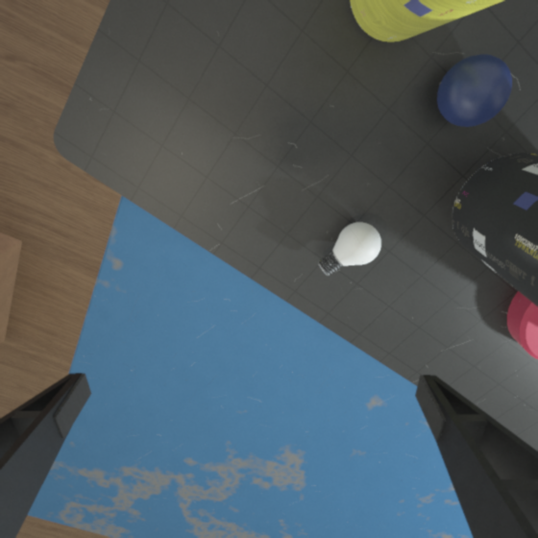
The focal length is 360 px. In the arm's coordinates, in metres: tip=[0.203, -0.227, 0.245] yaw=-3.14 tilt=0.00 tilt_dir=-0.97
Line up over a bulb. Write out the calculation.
Bulb: pixel (353, 248)
Where the gripper would land: (265, 213)
Error right in the picture ~ 0.060 m
Error up in the picture ~ -0.015 m
Picture right, in the arm's axes = (cos(yaw), sin(yaw)) = (cos(-3.14), sin(-3.14)) = (-1.000, -0.002)
Picture up, in the arm's axes = (-sin(yaw), cos(yaw)) = (0.002, -1.000)
Move = error right * picture right + error up * picture up = 0.060 * (-1.000, -0.002) + (-0.015) * (0.002, -1.000) = (-0.060, 0.015) m
New position = tip + move = (0.203, -0.227) + (-0.060, 0.015) = (0.143, -0.212) m
Length of the move = sqrt((-0.060)**2 + 0.015**2) = 0.062 m
Lined up already (within 0.02 m)? 0.062 >= 0.02, so no
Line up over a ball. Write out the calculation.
Ball: pixel (475, 90)
Where the gripper would land: (265, 213)
Error right in the picture ~ 0.113 m
Error up in the picture ~ 0.080 m
Picture right, in the arm's axes = (cos(yaw), sin(yaw)) = (cos(-3.14), sin(-3.14)) = (-1.000, -0.002)
Picture up, in the arm's axes = (-sin(yaw), cos(yaw)) = (0.002, -1.000)
Move = error right * picture right + error up * picture up = 0.113 * (-1.000, -0.002) + 0.080 * (0.002, -1.000) = (-0.113, -0.080) m
New position = tip + move = (0.203, -0.227) + (-0.113, -0.080) = (0.090, -0.307) m
Length of the move = sqrt((-0.113)**2 + (-0.080)**2) = 0.138 m
Lined up already (within 0.02 m)? 0.138 >= 0.02, so no
